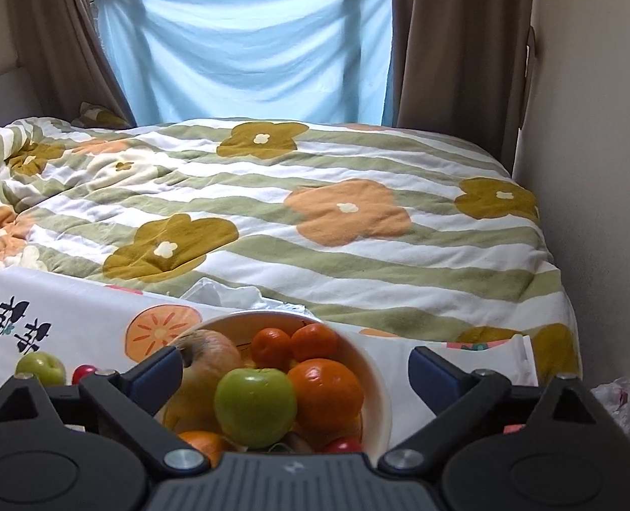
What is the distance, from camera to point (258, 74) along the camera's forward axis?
4.775ft

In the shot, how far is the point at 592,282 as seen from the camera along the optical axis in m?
0.766

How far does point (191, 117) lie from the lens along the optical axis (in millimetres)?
1591

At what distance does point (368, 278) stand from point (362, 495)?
2.160 feet

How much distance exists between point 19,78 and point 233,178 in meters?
1.328

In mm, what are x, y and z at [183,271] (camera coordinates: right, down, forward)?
(-249, 29, 686)

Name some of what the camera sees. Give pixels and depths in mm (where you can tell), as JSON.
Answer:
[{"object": "loose green fruit", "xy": [41, 368], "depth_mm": 263}, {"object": "green apple", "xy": [256, 407], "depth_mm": 219}, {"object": "white plastic bag", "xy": [618, 401]}, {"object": "orange", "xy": [325, 394], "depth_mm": 257}, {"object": "bowl", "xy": [382, 396], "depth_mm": 273}]

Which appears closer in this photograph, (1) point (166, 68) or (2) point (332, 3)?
(2) point (332, 3)

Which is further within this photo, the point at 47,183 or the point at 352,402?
the point at 47,183

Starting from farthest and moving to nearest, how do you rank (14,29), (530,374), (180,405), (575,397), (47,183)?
1. (14,29)
2. (47,183)
3. (530,374)
4. (180,405)
5. (575,397)

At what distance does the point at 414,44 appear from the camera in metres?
1.149

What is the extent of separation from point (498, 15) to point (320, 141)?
822 mm

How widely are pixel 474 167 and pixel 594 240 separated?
1.433 ft

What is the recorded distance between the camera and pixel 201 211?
86.9cm

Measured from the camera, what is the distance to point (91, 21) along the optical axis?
1230 mm

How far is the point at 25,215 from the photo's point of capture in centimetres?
90.8

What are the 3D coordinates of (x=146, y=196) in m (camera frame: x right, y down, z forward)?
(-0.465, -0.165, 0.959)

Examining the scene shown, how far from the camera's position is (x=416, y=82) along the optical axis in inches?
49.04
